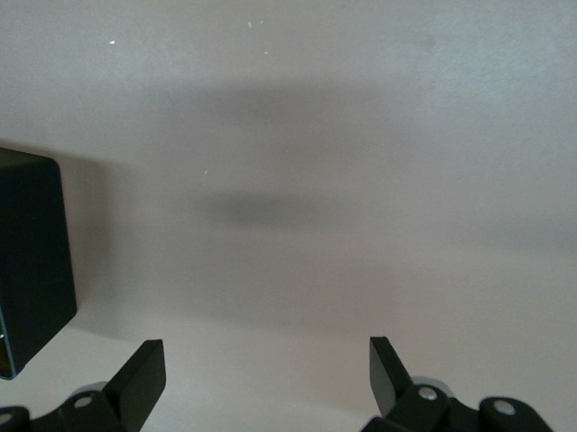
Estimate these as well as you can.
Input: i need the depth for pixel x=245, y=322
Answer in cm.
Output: 41.7cm.
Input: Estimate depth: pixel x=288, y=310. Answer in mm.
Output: 398mm.
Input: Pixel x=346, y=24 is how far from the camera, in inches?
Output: 11.3in.
